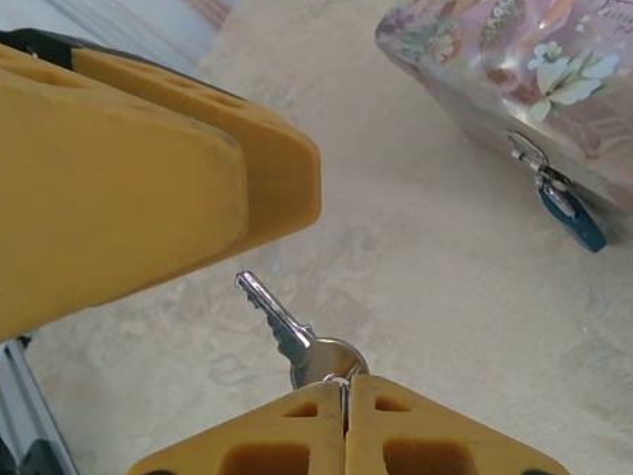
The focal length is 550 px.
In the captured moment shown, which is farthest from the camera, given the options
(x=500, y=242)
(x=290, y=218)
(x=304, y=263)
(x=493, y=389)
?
(x=304, y=263)

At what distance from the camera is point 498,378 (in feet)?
0.814

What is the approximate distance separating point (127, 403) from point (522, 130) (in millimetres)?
375

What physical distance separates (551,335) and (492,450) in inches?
7.44

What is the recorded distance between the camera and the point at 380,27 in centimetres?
27.5

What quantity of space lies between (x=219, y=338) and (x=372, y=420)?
337 mm

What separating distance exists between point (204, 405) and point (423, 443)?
0.332 metres

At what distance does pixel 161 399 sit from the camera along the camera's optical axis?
0.417 metres

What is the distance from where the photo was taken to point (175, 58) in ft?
2.343

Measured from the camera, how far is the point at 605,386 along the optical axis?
8.48 inches

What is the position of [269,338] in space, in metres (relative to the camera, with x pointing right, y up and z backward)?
(-0.030, -0.065, -0.365)

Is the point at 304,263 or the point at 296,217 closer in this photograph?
the point at 296,217

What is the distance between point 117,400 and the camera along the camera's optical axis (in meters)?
0.458

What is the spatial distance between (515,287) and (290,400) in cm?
20.2

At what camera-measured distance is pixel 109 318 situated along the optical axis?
1.740 feet

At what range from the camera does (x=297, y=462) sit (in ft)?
0.246

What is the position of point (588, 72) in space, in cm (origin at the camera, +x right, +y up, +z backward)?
(9.4, 5.7, -18.1)

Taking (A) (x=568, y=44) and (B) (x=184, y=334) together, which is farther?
(B) (x=184, y=334)

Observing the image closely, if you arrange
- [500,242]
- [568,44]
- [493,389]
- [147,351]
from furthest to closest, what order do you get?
1. [147,351]
2. [500,242]
3. [493,389]
4. [568,44]

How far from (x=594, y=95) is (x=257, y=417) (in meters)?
0.157

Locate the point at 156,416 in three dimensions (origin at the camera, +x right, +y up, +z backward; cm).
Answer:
(-11.6, -12.9, -41.4)

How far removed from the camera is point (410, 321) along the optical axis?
0.964ft

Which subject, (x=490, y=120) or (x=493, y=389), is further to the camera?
(x=493, y=389)
